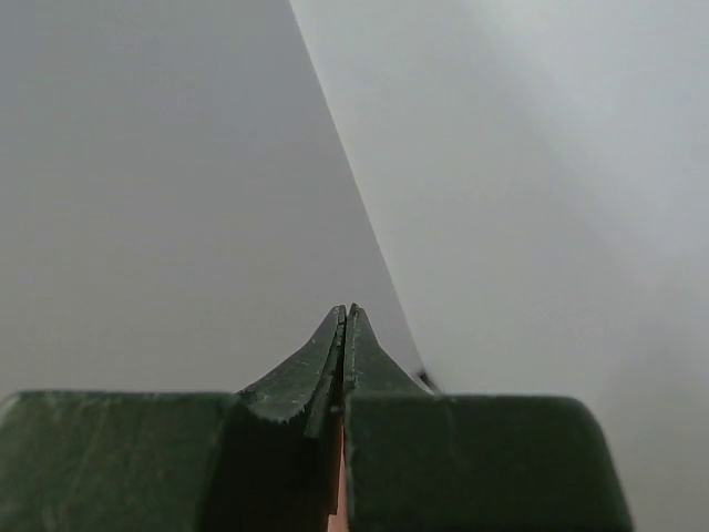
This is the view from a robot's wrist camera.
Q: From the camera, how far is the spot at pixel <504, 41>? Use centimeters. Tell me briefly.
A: The estimated depth of the spot at pixel <504, 41> from the camera is 32.7 centimeters.
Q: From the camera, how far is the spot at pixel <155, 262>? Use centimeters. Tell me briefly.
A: The estimated depth of the spot at pixel <155, 262> from the camera is 66.9 centimeters.
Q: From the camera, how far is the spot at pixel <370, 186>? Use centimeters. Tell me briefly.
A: The estimated depth of the spot at pixel <370, 186> from the camera is 71.6 centimeters.
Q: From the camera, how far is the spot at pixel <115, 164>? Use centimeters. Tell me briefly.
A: The estimated depth of the spot at pixel <115, 164> from the camera is 60.4 centimeters.
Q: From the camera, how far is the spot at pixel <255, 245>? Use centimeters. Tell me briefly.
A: The estimated depth of the spot at pixel <255, 245> from the camera is 72.4 centimeters.
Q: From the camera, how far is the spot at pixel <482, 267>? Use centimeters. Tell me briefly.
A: The estimated depth of the spot at pixel <482, 267> from the camera is 51.5 centimeters.
